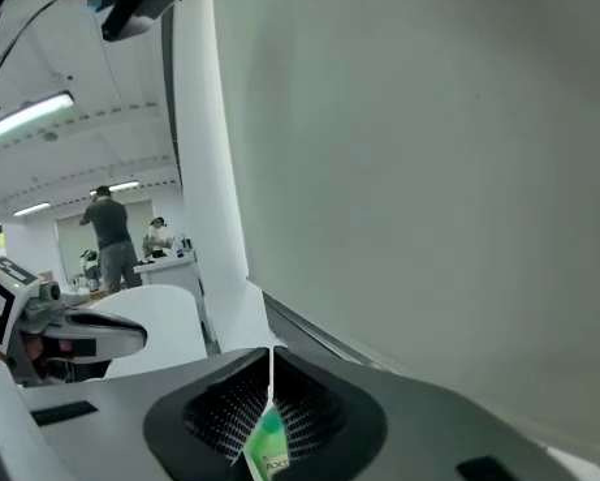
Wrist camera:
Nearer to camera: the point at (288,129), or the point at (225,237)? -> The point at (288,129).
Give the depth of the point at (122,339) relative to the camera. -> Around 13.1 centimeters.
Which of the point at (234,230) and the point at (270,194) is the camera farther from? -> The point at (234,230).
Quick one: how much further out is the point at (249,299) than the point at (198,162)? -> Around 12.0 centimeters.
Tell me the distance between the point at (198,162) and the point at (249,299). -> Around 55.6 centimeters.
